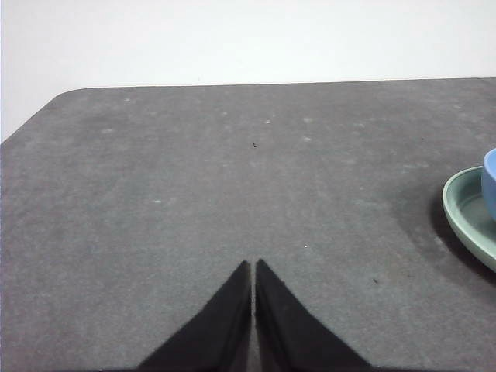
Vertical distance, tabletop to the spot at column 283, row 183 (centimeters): 0.0
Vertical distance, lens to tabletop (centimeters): 21.0
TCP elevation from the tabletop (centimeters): 11.8
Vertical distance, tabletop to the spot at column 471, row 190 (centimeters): 1.8
